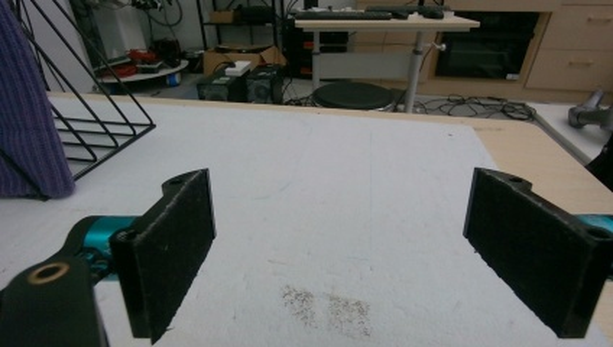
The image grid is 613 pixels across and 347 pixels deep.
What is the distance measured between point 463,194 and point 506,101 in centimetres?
257.9

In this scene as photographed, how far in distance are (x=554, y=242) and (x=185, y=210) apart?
88mm

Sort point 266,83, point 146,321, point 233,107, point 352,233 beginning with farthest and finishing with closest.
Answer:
point 266,83
point 233,107
point 352,233
point 146,321

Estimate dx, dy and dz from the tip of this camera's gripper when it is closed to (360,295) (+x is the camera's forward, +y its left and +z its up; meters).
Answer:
(0.077, -0.024, -0.065)

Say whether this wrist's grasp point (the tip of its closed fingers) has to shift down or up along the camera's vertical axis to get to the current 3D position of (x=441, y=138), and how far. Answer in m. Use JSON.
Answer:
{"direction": "up", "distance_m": 0.050}

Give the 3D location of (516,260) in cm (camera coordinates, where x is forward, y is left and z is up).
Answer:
(8.1, -5.4, -2.3)

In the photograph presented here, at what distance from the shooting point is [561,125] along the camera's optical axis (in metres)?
1.893

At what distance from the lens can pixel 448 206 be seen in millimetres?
260

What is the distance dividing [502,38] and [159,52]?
2848 millimetres

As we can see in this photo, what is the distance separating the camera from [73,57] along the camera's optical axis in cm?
214.9

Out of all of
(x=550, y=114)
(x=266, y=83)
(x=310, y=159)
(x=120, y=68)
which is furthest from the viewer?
(x=120, y=68)

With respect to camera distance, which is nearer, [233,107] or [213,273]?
[213,273]

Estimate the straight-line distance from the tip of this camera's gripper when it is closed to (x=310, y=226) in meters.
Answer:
0.132

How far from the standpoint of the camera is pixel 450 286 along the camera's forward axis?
0.634ft

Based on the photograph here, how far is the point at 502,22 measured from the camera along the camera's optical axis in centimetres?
217.7

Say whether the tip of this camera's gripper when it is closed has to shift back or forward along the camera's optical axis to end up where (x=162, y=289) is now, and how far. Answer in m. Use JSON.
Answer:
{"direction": "back", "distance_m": 0.041}

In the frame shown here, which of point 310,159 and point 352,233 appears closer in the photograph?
point 352,233

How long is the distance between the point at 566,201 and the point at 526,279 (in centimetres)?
28.8

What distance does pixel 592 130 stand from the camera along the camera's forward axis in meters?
1.815

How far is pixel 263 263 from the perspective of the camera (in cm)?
21.0

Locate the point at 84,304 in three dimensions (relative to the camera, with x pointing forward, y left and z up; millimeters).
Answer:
(50, 36, -21)

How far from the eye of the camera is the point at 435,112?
88.60 inches

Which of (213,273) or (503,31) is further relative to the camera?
(503,31)

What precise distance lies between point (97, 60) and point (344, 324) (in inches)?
124.41

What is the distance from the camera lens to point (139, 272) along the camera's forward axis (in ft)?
0.207

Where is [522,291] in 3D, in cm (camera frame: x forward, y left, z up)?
(7.9, -5.5, -3.0)

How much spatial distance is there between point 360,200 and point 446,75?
2.538 m
